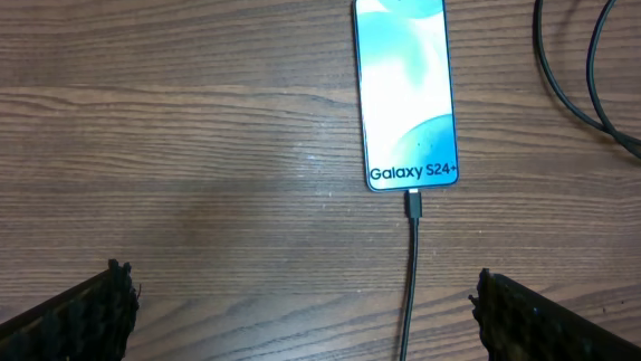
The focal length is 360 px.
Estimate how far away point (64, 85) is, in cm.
27.4
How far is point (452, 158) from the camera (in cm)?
28.9
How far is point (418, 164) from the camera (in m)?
0.287
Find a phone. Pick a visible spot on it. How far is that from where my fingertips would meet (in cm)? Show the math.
Where the fingertips would meet: at (305, 289), depth ~ 9.5 cm
Phone: at (399, 18), depth ~ 29.0 cm
Forward = object depth - fingertip depth = 29.0 - 9.5 = 19.5 cm
Right of the fingertips ~ 7.3 cm
Down from the fingertips ~ -14.7 cm
Total distance = sqrt(forward**2 + right**2 + down**2) = sqrt(19.5**2 + 7.3**2 + (-14.7)**2) = 25.5 cm
